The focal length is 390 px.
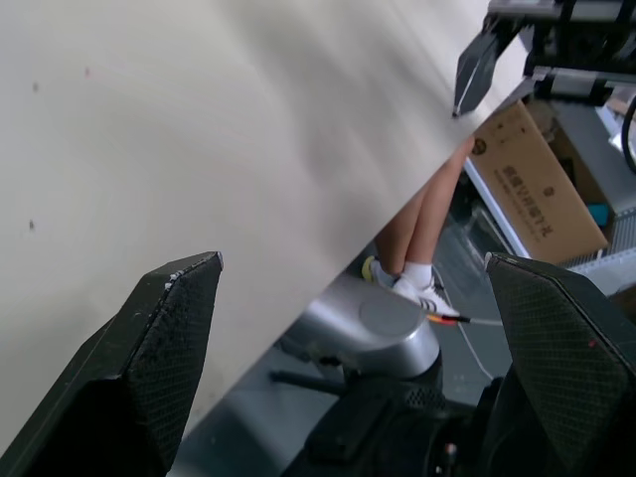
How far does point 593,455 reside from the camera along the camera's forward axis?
6.3 centimetres

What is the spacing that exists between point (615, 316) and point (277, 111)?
6.51 inches

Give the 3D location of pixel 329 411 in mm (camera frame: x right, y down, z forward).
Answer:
(10, 138, 307)

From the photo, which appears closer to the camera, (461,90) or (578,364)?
(578,364)

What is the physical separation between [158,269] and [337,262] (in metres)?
0.110

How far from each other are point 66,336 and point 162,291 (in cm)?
5.5

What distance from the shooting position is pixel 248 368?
13.5 cm

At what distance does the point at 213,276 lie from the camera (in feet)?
0.308

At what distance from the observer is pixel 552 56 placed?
209 mm

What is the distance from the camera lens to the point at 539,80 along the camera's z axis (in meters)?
0.219

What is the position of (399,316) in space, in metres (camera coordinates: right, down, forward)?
(0.081, 0.078, 0.382)

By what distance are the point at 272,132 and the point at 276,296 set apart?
0.080 meters

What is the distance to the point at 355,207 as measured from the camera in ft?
0.674

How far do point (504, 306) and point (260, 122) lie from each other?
135 mm

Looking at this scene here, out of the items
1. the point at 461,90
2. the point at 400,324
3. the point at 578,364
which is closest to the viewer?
the point at 578,364

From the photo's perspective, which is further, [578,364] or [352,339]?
[352,339]

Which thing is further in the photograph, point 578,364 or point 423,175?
point 423,175

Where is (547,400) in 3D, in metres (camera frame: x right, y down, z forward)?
(0.046, 0.033, 0.077)

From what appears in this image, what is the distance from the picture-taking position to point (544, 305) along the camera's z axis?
0.076 metres

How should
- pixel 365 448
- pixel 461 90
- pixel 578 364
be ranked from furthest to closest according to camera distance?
pixel 365 448
pixel 461 90
pixel 578 364

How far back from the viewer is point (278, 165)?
18.1 cm

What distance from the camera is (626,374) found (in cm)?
5.6

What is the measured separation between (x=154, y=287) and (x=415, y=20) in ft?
1.233
